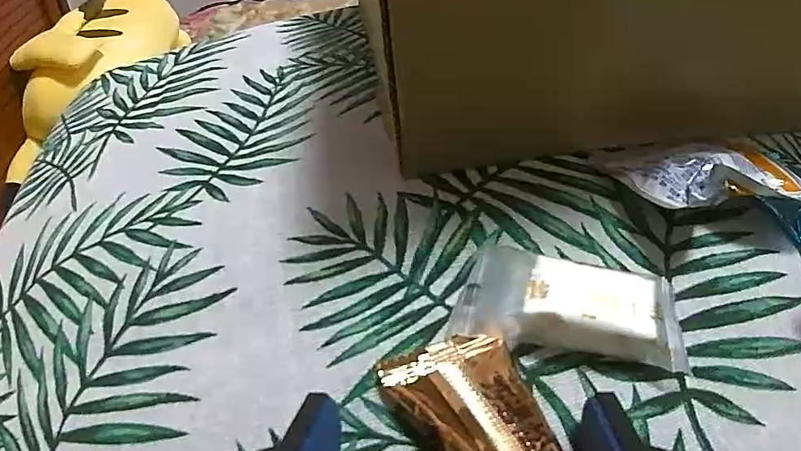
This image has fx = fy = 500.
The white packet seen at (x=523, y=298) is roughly 25 millimeters across.
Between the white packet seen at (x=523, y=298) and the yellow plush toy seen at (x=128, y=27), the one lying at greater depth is the yellow plush toy.
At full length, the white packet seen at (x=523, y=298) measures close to 64 millimeters.
